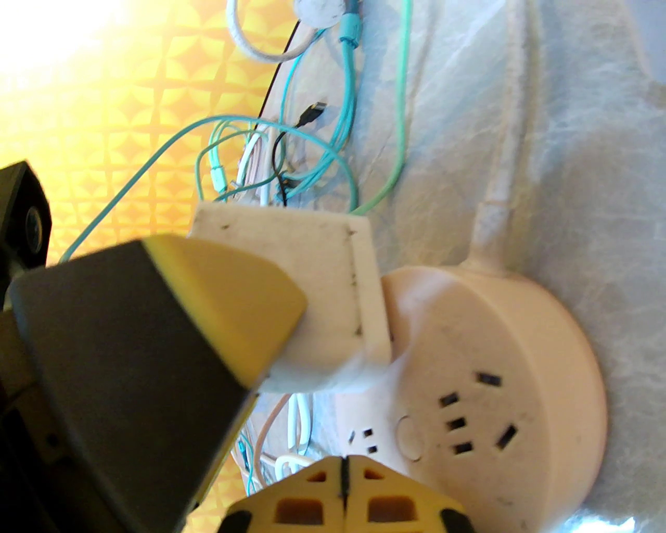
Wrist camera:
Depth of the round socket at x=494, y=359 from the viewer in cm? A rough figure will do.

From where the picture was taken, the round socket at x=494, y=359 is about 6 cm away.

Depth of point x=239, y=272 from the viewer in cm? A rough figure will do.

From where the picture was taken, point x=239, y=272 is about 7 cm away.

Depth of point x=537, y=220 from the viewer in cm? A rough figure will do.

From where the picture was taken, point x=537, y=220 is about 8 cm away.

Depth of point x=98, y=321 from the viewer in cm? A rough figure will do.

From where the picture was taken, point x=98, y=321 is about 5 cm away.

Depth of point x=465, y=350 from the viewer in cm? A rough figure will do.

From where the picture was taken, point x=465, y=350 is about 7 cm away.

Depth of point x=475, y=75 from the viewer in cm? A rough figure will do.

From where the picture was taken, point x=475, y=75 is about 10 cm away.

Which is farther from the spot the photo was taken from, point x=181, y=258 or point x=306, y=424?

For point x=181, y=258 versus point x=306, y=424, the deeper object is point x=306, y=424.

